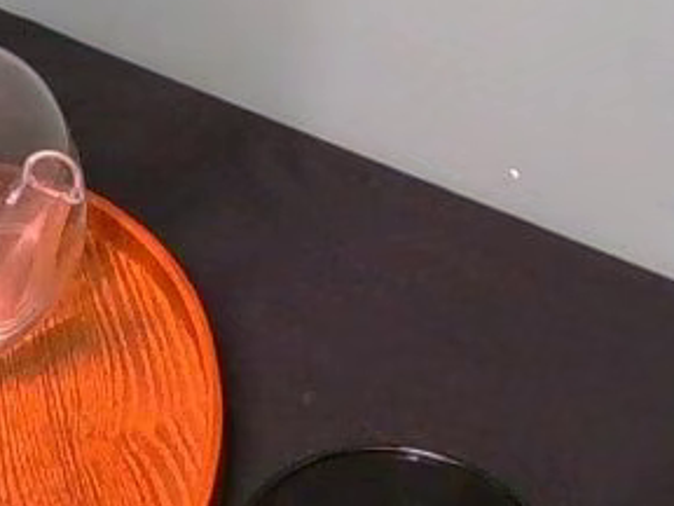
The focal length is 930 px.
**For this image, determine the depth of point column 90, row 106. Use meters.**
0.474 m

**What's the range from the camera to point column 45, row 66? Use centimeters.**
51.9 cm

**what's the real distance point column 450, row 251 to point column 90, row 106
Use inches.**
8.5 in

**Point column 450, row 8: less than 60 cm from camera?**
Yes

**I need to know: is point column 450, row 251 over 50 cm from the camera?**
No

